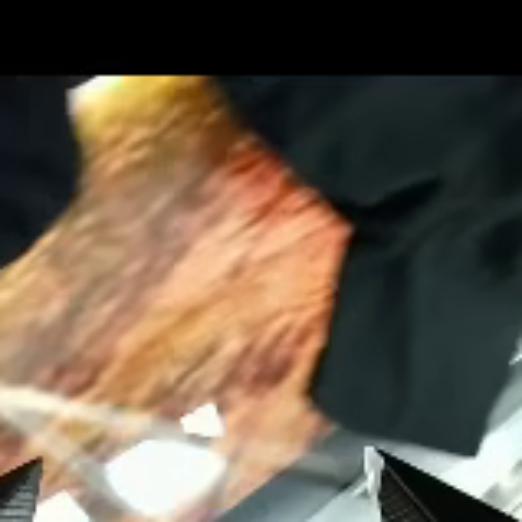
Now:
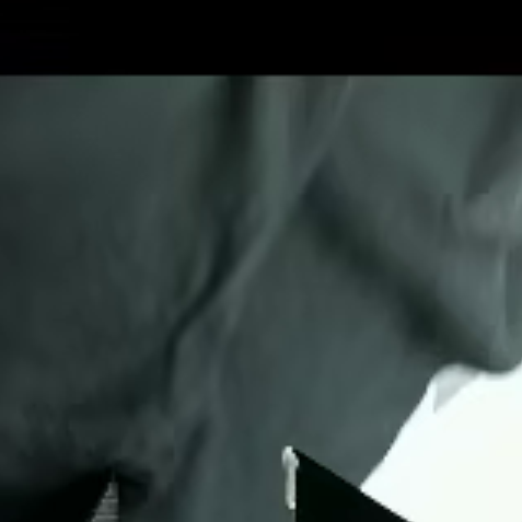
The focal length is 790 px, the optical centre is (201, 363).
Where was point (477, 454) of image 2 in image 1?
out of view
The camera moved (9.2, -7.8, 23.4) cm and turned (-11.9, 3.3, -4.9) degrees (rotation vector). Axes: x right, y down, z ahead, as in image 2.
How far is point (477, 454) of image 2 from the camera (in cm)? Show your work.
In image 1: out of view, so can't triangulate
Estimated depth ≈ 33.8 cm
